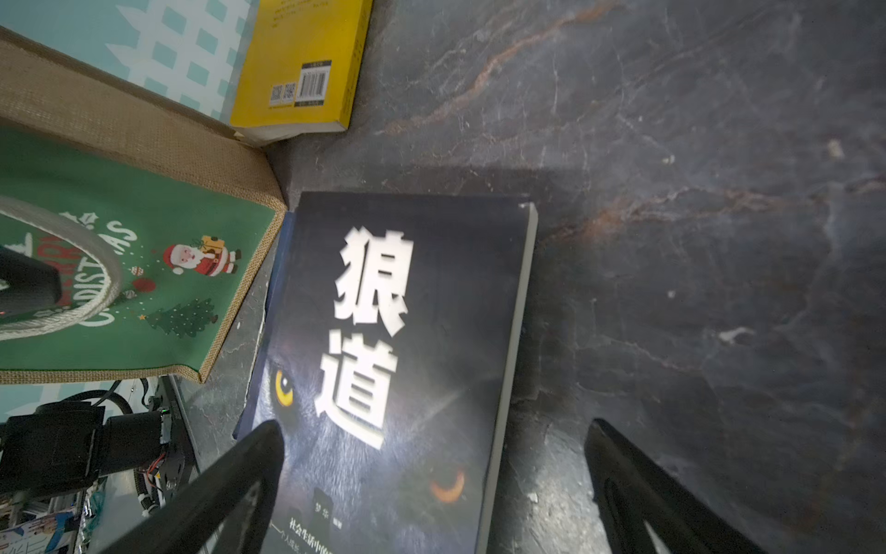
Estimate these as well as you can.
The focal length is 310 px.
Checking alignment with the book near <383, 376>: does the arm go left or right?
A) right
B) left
B
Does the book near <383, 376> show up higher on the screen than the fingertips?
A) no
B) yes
B
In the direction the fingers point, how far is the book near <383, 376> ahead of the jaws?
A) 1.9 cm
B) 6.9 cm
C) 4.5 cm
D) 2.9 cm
C
